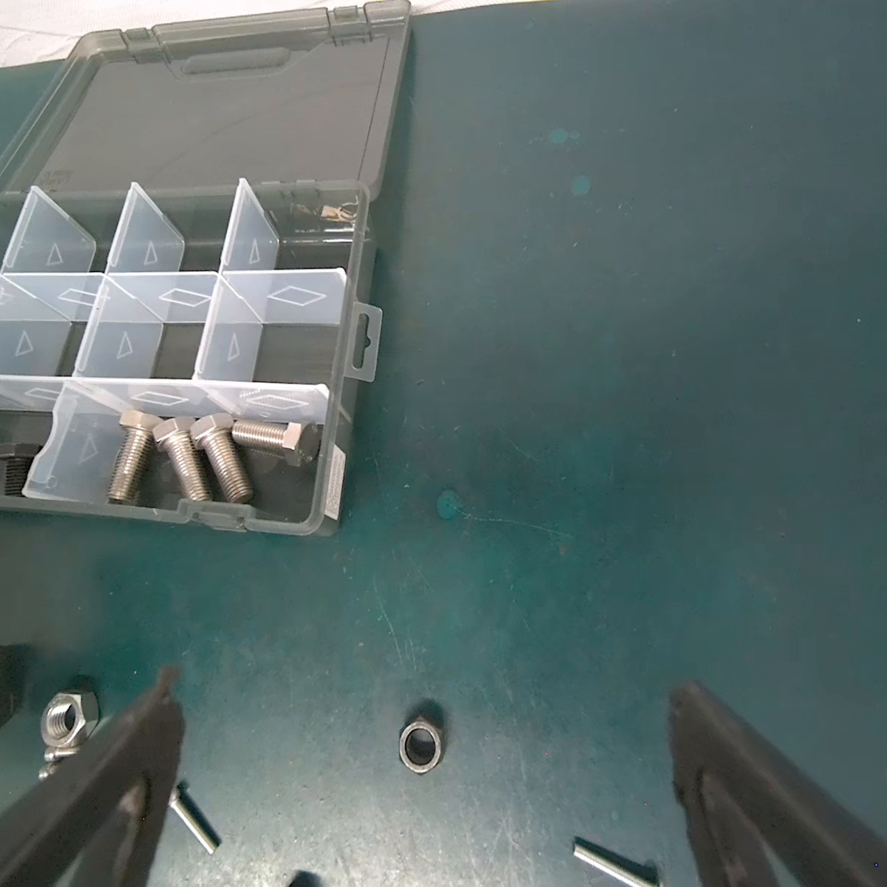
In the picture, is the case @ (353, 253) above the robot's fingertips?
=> Yes.
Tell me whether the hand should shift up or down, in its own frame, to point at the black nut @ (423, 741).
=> It's down.
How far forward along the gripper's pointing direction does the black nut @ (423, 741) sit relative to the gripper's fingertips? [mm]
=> Around 95 mm to go.
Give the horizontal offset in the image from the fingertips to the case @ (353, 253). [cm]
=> 3.5 cm left, roughly.
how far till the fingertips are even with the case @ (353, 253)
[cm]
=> It's 24.1 cm.
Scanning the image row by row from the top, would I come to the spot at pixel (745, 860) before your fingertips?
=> No.
